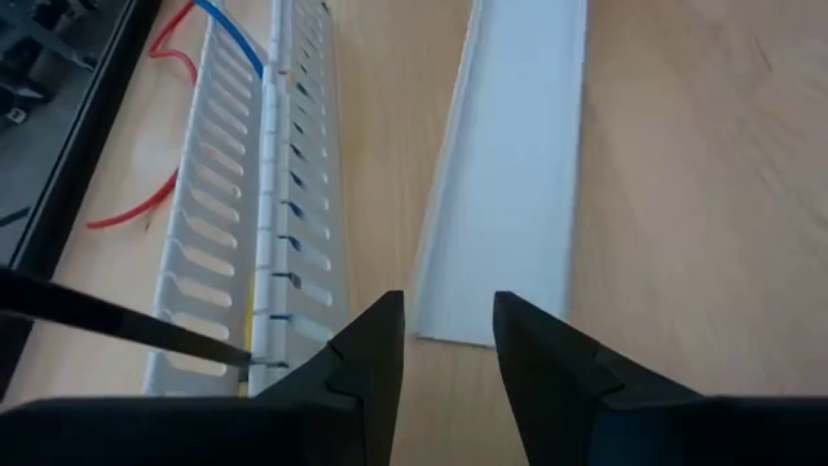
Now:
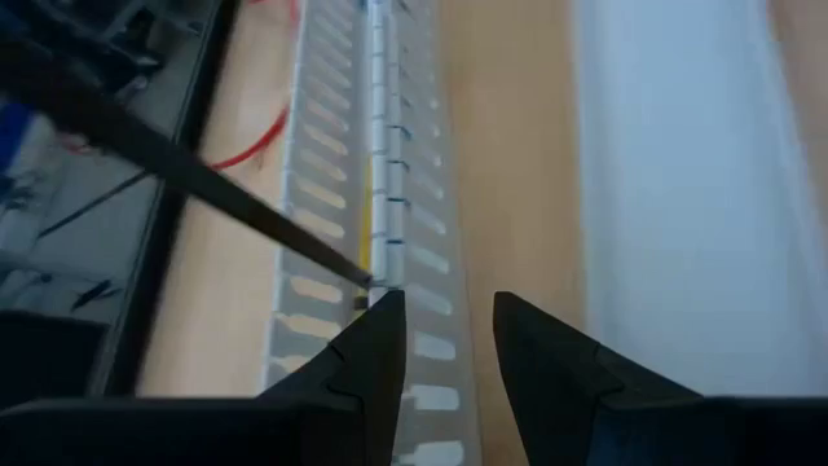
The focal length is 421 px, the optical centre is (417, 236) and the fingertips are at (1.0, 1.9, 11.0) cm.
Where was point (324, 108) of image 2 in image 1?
[215, 174]
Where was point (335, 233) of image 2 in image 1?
[222, 303]
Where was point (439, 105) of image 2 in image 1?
[332, 176]
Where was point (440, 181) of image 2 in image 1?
[328, 253]
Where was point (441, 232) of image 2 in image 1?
[328, 303]
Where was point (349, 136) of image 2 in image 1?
[242, 203]
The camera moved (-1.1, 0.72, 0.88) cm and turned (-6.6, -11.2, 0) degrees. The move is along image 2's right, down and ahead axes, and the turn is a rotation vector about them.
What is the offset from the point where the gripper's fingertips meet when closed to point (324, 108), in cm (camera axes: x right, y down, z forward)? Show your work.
Match in image 1: (215, 174)
Lens distortion: small
With the camera's turn undone = (215, 174) rotated by (6.6, 11.2, 0) degrees = (305, 129)
Shift in y = 129 - 108 = 21 px
Pixels from centre = 129 - 236 = -107 px
Depth = (focal length * move down - pixels from centre * move ahead) / shift = (421 * 0.72 - (-107) * 0.88) / 21 = (303.12 - (-94.16)) / 21 = 397.28 / 21 = 18.9 cm
Right of the camera = (x - centre x) * depth / focal length = (324 - 417) * 18.9 / 421 = -4.2 cm
Down from the camera = (y - centre y) * depth / focal length = (108 - 236) * 18.9 / 421 = -5.7 cm
Offset = (right, down, depth) - fingertips = (-4.2, -5.7, 18.9) - (1.0, 1.9, 11.0) = (-5.2, -7.6, 7.9) cm
Would the fingertips close on that exact spot? no
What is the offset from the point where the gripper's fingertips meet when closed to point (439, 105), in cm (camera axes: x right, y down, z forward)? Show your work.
Match in image 1: (332, 176)
Lens distortion: small
With the camera's turn undone = (332, 176) rotated by (6.6, 11.2, 0) degrees = (415, 127)
Shift in x = 415 - 439 = -24 px
Pixels from centre = 415 - 417 = -2 px
Depth = (focal length * move right - pixels from centre * move ahead) / shift = (421 * (-1.1) - (-2) * 0.88) / (-24) = (-463.1 - (-1.76)) / (-24) = -461.34 / (-24) = 19.2 cm
Right of the camera = (x - centre x) * depth / focal length = (439 - 417) * 19.2 / 421 = 1.0 cm
Down from the camera = (y - centre y) * depth / focal length = (105 - 236) * 19.2 / 421 = -6.0 cm
Offset = (right, down, depth) - fingertips = (1.0, -6.0, 19.2) - (1.0, 1.9, 11.0) = (0.0, -7.9, 8.2) cm
Would the fingertips close on that exact spot? no
